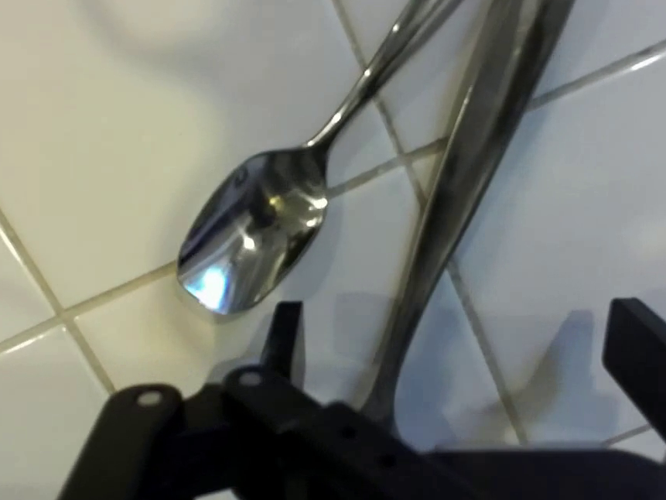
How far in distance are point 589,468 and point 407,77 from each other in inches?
4.32

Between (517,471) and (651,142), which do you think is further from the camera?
(651,142)

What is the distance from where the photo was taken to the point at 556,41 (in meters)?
0.153

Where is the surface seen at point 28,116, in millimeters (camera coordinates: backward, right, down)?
(-163, -86, -38)

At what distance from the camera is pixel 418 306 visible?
173mm

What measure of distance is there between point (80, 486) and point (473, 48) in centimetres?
13.8

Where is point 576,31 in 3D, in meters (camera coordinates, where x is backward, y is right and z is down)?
(-0.155, 0.067, -0.061)

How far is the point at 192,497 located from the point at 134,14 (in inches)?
4.85

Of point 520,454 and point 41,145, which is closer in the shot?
point 520,454

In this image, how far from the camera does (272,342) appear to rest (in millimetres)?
134

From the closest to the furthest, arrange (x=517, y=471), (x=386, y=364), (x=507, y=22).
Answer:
1. (x=517, y=471)
2. (x=507, y=22)
3. (x=386, y=364)

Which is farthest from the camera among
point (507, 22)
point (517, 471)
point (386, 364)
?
point (386, 364)

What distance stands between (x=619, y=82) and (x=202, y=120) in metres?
0.119

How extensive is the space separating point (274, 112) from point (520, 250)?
3.31 inches

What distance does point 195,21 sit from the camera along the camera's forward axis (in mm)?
156

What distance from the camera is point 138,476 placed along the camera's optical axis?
0.293 ft

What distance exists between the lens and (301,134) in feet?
0.535

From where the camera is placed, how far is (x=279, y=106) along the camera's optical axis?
161mm

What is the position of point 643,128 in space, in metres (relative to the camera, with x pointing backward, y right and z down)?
(-0.161, 0.090, -0.035)

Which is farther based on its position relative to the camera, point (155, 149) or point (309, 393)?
point (309, 393)

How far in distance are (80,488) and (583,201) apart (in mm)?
147

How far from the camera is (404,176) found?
0.166m

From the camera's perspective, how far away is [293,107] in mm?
161
